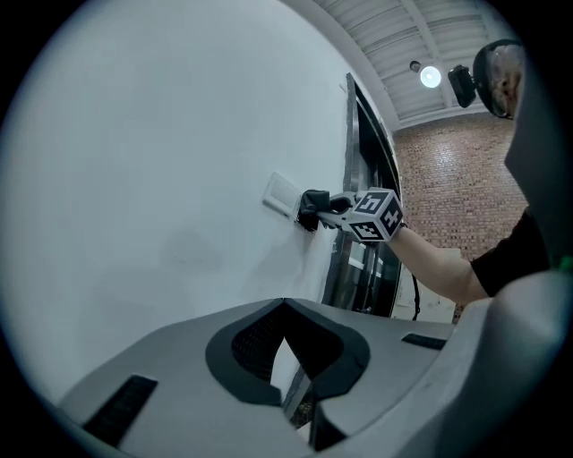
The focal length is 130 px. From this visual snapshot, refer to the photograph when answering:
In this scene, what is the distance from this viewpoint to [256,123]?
0.951ft

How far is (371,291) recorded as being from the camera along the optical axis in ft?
3.368

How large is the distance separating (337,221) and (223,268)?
0.257 metres

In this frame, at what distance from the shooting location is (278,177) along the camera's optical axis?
0.323 meters

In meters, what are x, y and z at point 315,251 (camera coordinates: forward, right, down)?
(0.407, 0.091, 0.086)

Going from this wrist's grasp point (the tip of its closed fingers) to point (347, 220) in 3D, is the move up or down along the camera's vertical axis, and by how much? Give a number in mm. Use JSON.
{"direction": "up", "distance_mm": 61}

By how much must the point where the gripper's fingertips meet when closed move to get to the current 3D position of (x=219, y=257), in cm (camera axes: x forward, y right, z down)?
(12.5, -13.2, 0.9)

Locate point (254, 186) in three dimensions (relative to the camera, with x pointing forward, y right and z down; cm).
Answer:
(28.7, -6.9, -8.3)

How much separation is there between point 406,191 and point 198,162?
311.6 centimetres

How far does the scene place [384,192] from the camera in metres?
0.195

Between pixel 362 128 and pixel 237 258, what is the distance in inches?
60.83

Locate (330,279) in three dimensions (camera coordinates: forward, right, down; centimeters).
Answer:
(42.3, 15.0, 18.6)

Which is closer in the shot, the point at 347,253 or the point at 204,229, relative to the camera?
the point at 204,229

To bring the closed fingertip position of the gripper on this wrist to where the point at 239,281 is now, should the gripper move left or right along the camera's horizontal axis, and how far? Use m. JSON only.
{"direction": "left", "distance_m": 0.103}

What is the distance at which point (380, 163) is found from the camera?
52.30 inches

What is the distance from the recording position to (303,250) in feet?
1.223

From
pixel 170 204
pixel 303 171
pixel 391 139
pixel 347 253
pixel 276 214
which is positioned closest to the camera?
pixel 170 204

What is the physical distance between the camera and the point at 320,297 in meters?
0.412

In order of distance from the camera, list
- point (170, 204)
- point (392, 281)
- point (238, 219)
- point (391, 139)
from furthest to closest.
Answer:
point (391, 139) > point (392, 281) > point (238, 219) > point (170, 204)

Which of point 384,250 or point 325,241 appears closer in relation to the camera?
point 325,241

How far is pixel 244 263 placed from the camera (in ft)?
0.875

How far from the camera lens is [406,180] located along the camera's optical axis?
6.961 ft

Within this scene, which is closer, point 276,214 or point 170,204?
point 170,204

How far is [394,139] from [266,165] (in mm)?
4213

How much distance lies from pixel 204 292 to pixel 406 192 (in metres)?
3.145

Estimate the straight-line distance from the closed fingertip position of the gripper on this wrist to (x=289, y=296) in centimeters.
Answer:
26.6

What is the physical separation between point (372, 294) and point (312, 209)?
1.190m
